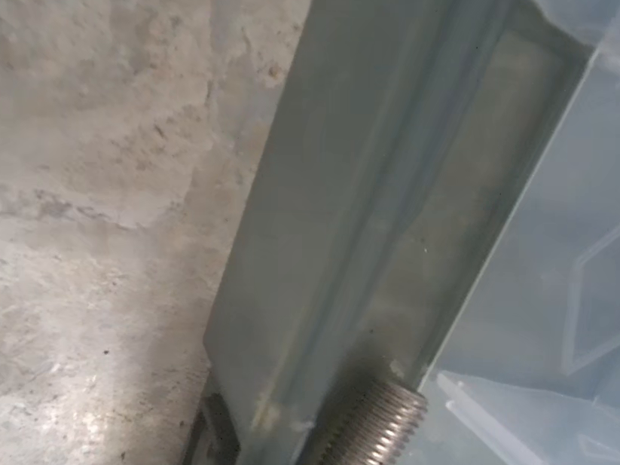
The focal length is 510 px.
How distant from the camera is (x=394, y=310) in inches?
5.29

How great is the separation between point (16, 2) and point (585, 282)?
0.490 feet

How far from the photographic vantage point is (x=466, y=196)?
5.20 inches

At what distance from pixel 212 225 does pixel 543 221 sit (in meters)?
0.083

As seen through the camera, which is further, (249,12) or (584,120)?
(584,120)

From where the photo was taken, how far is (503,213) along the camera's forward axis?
13.7cm

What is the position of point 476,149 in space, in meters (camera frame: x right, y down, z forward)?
(0.035, -0.016, 0.129)

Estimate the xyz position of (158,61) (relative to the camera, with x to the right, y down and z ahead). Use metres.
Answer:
(-0.029, -0.029, 0.096)

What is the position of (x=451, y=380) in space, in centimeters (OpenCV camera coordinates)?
(3.4, 3.5, 13.4)

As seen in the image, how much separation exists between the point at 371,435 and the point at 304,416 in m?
0.059

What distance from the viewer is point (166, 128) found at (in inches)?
3.94

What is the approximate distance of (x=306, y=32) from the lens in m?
0.105

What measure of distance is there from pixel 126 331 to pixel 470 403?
0.082 meters

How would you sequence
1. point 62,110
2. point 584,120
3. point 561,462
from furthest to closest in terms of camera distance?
point 584,120 → point 561,462 → point 62,110

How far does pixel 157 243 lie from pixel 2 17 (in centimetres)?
4.7

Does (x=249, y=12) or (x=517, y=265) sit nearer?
(x=249, y=12)

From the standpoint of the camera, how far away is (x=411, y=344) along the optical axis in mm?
140

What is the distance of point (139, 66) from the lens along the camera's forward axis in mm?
95

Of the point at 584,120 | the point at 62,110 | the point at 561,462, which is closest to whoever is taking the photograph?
the point at 62,110

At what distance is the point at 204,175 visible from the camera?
106mm

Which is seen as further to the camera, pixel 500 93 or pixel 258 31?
pixel 500 93

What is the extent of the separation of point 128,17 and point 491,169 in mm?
86

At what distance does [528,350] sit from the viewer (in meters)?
0.156
